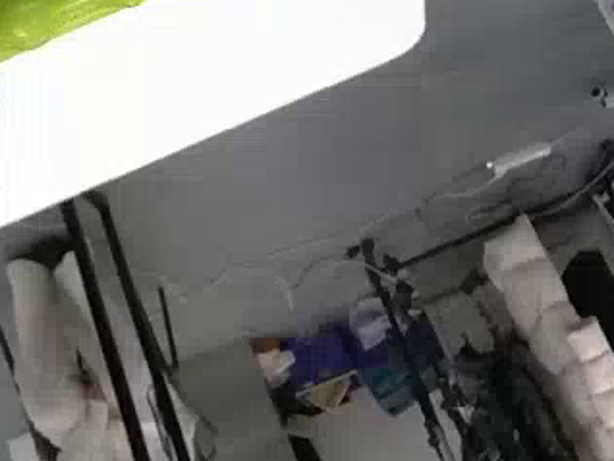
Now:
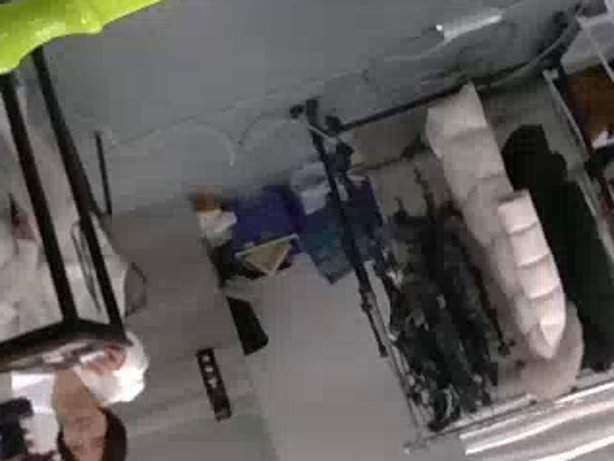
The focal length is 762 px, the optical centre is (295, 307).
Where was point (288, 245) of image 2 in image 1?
[348, 382]
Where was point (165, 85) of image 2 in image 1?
[226, 237]
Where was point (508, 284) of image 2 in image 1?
[584, 414]
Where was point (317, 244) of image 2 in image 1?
[377, 378]
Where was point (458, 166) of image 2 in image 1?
[520, 297]
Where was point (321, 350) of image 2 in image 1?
out of view
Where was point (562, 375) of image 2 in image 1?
out of view
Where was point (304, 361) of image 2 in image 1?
out of view
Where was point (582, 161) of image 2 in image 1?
out of view
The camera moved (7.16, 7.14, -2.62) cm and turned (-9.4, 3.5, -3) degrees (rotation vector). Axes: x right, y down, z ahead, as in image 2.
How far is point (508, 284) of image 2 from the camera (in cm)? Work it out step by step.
Match in image 1: (584, 414)
Lens distortion: small
Without the rotation = (584, 414) rotated by (9.4, -3.5, 3) degrees = (527, 301)
Disparity in x = 527 - 508 = 19 px
Pixels from centre = 527 - 295 = 232 px
Depth = (focal length · move right - pixels from centre · move ahead) / disparity = (762 · 7.16 - 232 · (-2.62)) / 19 = (5455.92 - (-607.84)) / 19 = 6063.76 / 19 = 319.1 cm
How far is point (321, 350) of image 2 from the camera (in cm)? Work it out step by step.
Match in image 1: out of view, so can't triangulate
Estimated depth ≈ 504.4 cm
